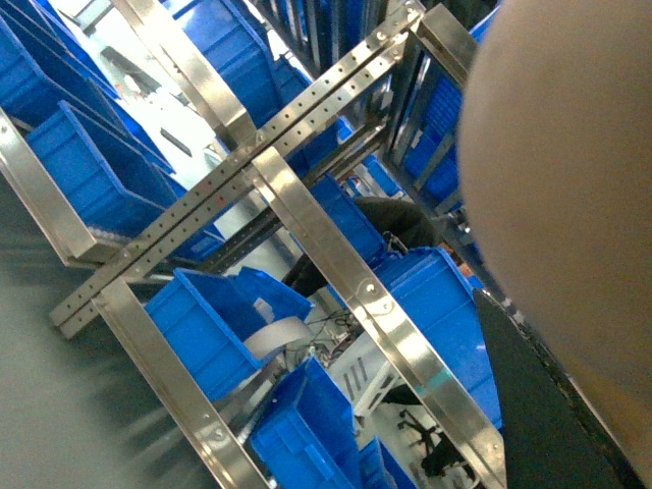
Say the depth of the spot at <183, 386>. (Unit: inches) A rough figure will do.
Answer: 41 in
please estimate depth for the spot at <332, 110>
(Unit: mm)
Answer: 1105 mm
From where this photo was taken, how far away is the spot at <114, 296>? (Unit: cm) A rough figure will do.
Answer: 112 cm
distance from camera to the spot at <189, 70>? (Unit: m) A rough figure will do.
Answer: 1.06 m
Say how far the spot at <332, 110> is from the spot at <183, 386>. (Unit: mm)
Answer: 822 mm
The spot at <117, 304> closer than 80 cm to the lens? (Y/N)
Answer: N
